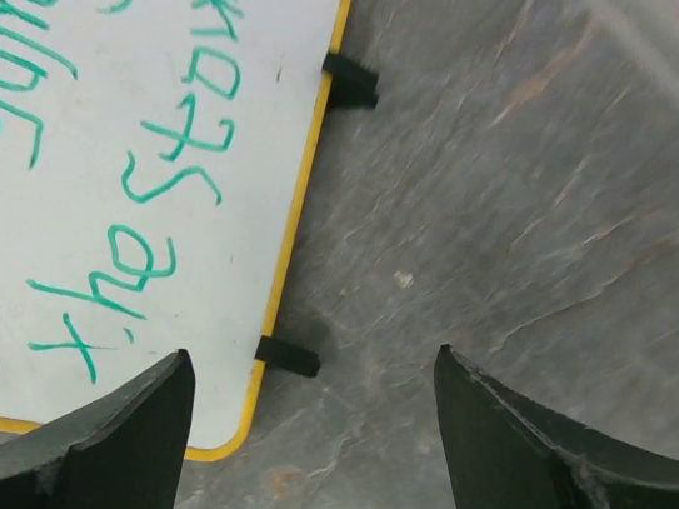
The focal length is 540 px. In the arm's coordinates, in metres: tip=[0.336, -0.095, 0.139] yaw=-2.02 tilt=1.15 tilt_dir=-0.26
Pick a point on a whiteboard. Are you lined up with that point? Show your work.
Whiteboard: pixel (51, 193)
Going straight down, the gripper lands at: (420, 390)
Gap right in the picture: about -0.142 m
Gap up in the picture: about 0.086 m
Picture right, in the arm's axes = (cos(yaw), sin(yaw)) = (cos(-2.02), sin(-2.02)) = (-0.434, -0.901)
Picture up, in the arm's axes = (-sin(yaw), cos(yaw)) = (0.901, -0.434)
Move = gap right * picture right + gap up * picture up = -0.142 * (-0.434, -0.901) + 0.086 * (0.901, -0.434) = (0.139, 0.091) m
New position = tip + move = (0.336, -0.095) + (0.139, 0.091) = (0.475, -0.004) m
Distance to move = sqrt(0.139^2 + 0.091^2) = 0.166 m
Lined up (within 0.02 m)? 0.166 >= 0.02, so no
